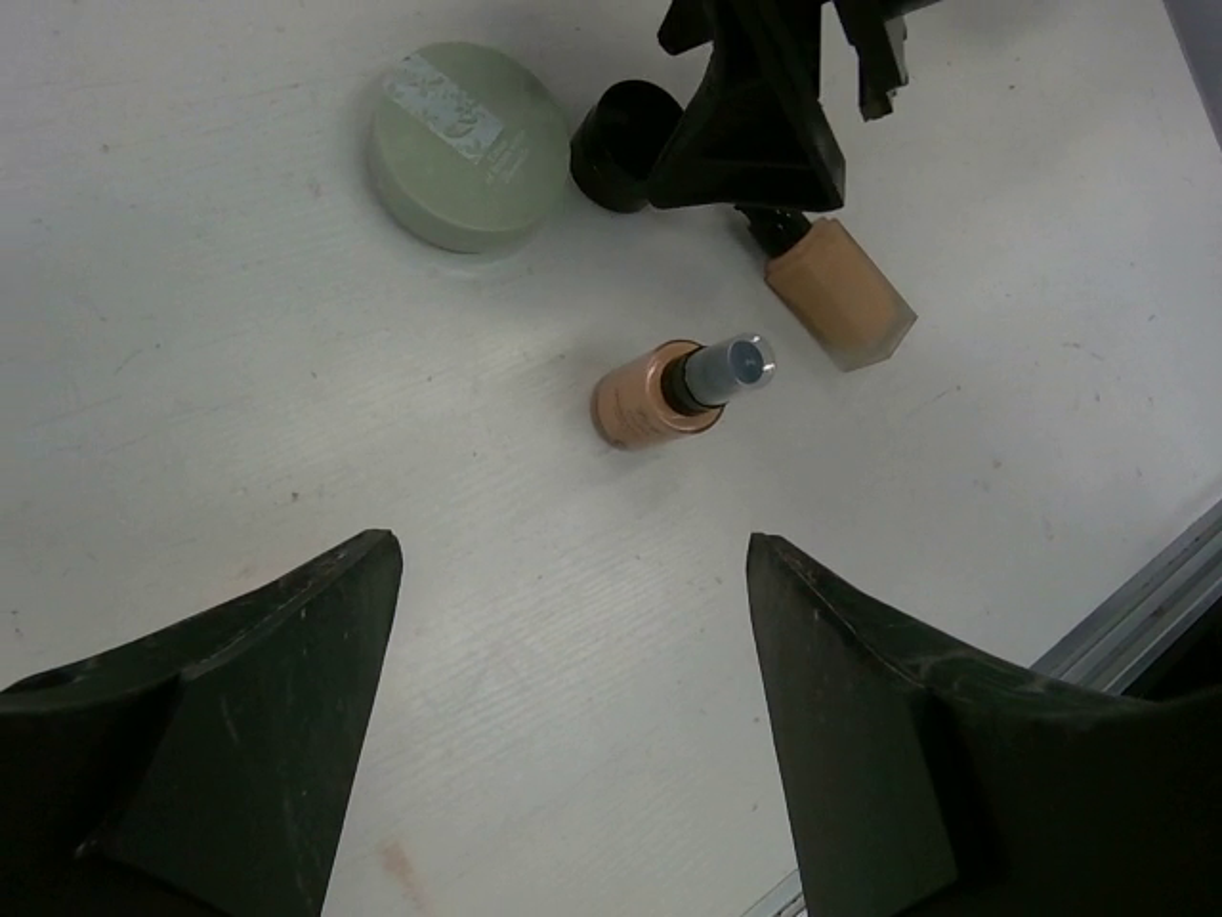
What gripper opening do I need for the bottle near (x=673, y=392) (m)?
0.034

